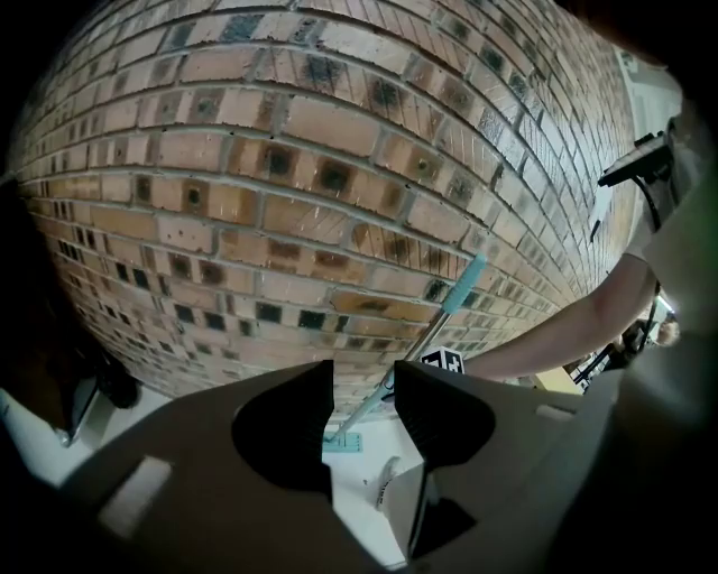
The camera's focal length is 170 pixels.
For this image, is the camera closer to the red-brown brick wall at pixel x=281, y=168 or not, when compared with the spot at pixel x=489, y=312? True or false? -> true
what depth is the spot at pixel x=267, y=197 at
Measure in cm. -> ~18.6 cm
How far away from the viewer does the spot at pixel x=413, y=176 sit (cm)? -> ~20.0 cm
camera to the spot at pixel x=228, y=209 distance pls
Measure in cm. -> ~18.1 cm
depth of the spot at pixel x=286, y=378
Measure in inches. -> ~2.6 in
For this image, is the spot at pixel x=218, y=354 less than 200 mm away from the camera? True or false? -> false
